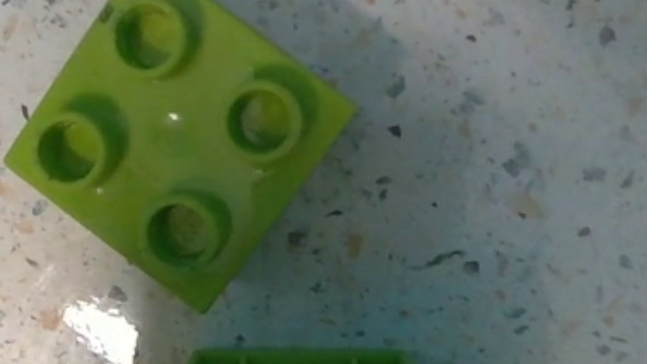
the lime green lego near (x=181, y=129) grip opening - 3 centimeters
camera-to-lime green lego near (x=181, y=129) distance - 8 centimeters
